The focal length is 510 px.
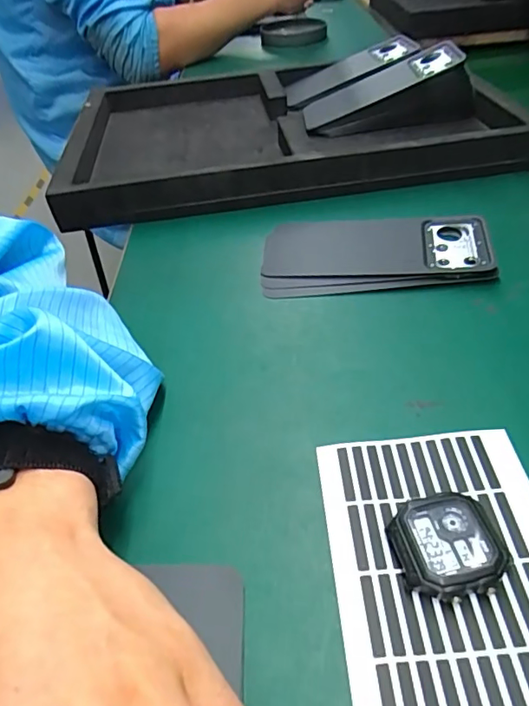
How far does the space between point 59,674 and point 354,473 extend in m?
0.147

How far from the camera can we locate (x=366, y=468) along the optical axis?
248 millimetres

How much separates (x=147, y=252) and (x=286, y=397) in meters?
0.193

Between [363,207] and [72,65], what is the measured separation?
658mm

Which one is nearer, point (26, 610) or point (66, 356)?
point (26, 610)

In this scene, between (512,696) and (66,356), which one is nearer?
(512,696)

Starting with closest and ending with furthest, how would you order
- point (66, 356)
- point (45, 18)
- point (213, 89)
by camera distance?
point (66, 356)
point (213, 89)
point (45, 18)

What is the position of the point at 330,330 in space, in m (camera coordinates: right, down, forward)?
(0.042, -0.014, 0.325)

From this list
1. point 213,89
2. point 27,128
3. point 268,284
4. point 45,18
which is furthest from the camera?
point 27,128

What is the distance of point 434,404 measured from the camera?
271mm

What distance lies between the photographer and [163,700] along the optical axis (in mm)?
145

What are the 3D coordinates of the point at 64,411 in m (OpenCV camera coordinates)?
(-0.081, 0.024, 0.210)

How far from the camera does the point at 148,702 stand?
0.468 feet

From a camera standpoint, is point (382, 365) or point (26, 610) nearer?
point (26, 610)

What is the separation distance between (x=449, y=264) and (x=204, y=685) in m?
0.286

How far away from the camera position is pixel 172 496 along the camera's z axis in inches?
9.65

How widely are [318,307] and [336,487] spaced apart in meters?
0.139

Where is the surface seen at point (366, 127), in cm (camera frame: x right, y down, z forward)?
(10.4, -23.0, 51.6)

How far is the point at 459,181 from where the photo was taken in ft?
1.440

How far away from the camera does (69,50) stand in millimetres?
814

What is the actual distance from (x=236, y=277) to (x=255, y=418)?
5.38 inches

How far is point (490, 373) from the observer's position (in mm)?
279

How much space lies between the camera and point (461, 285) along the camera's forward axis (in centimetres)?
33.7
